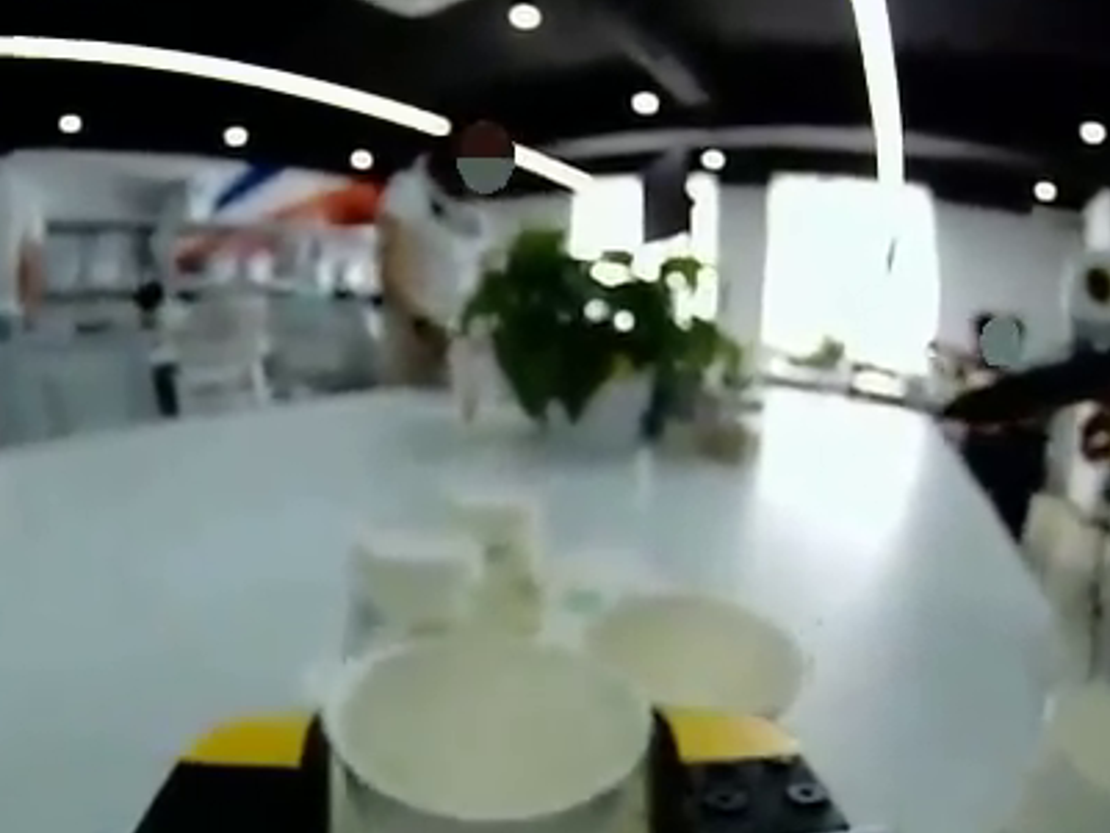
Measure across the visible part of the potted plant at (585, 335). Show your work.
Actual size ≈ 34.1 cm
Opposite edges: (467, 311), (713, 363)
Apparent size = sqrt((713 - 467)^2 + (363 - 311)^2) = 251 px
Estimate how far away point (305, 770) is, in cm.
9.2
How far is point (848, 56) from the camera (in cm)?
253.7
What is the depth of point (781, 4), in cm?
220.0
